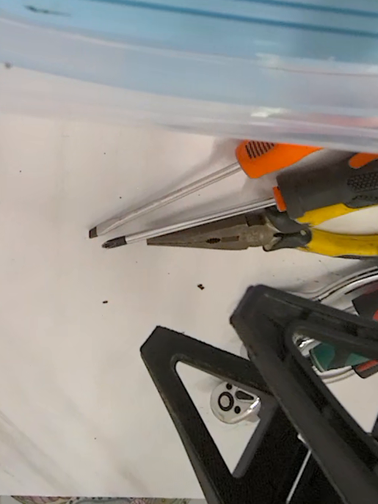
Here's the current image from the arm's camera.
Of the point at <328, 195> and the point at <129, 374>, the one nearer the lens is the point at <328, 195>.
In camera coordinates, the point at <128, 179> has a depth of 0.279 metres.
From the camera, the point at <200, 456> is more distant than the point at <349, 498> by 0.083 metres.
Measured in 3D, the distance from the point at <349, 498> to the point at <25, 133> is 0.192 metres.
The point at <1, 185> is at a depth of 0.274 metres.
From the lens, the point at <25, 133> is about 0.249 metres away.
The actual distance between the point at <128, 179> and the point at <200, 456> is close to 0.130 metres.
